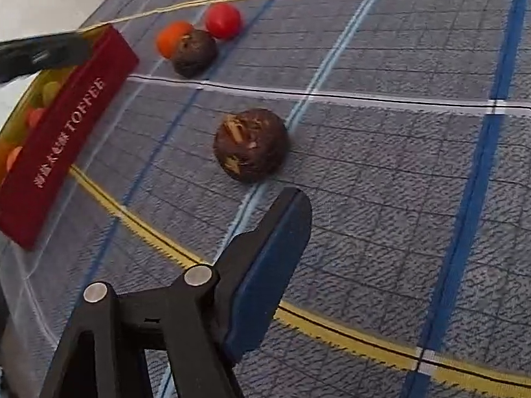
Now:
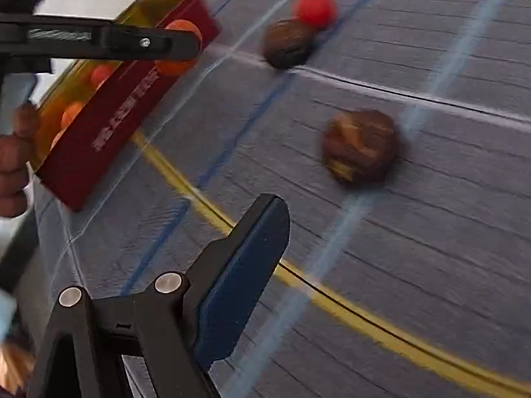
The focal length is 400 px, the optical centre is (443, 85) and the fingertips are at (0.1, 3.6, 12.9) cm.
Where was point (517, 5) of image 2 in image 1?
out of view
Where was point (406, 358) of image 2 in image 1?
[297, 330]
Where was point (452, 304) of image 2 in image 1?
[334, 276]
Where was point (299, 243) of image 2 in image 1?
[207, 238]
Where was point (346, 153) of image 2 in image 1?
[236, 150]
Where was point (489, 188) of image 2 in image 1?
[365, 166]
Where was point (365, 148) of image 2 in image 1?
[249, 142]
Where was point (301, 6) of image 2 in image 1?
[202, 26]
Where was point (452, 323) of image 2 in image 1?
[336, 294]
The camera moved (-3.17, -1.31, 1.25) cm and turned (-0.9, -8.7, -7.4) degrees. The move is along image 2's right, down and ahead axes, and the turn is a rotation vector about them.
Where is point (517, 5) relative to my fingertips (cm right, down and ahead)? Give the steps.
Match in image 1: out of view, so can't triangulate
Depth by eye ~ 25.1 cm
Right of the camera ~ 4.7 cm
Down from the camera ~ -5.2 cm
Offset = (right, down, depth) - fingertips = (4.7, -5.2, 25.1) - (0.1, 3.6, 12.9) = (4.6, -8.8, 12.2) cm
Between the fingers? no
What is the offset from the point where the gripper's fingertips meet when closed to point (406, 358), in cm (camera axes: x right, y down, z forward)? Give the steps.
Match in image 1: (297, 330)
Lens distortion: too large to triangulate
Depth by eye ~ 11.6 cm
Right of the camera ~ -1.3 cm
Down from the camera ~ 9.5 cm
Offset = (right, down, depth) - fingertips = (-1.3, 9.5, 11.6) - (0.1, 3.6, 12.9) = (-1.4, 5.9, -1.3) cm
Between the fingers? no
